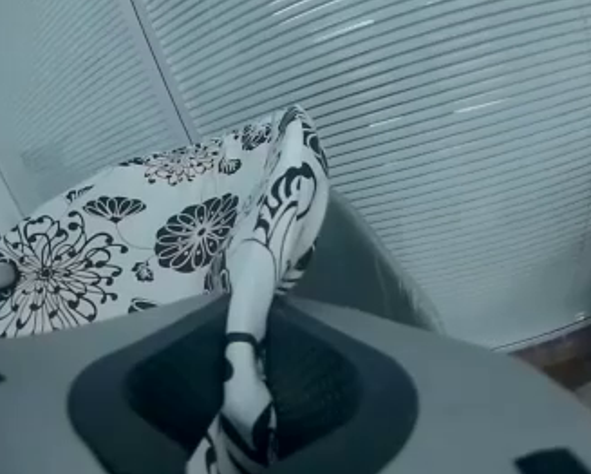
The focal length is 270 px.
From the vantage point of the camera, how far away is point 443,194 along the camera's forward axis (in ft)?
1.256

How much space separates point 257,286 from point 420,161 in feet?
1.158

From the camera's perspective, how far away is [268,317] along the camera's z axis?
101 millimetres

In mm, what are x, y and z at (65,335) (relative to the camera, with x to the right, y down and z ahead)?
(-60, 31, 60)

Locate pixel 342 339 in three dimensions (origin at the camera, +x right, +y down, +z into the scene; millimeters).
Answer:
(13, 29, 79)

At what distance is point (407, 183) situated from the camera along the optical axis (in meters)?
0.385

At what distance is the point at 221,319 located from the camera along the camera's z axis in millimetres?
94

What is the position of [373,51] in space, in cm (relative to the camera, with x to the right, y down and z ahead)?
(10.6, -22.7, 29.0)

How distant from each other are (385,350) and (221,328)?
0.174 feet

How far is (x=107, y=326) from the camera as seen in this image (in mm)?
70

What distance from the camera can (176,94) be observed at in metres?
0.358

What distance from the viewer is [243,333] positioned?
9.7cm

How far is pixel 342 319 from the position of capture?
9.2cm

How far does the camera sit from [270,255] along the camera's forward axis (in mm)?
104
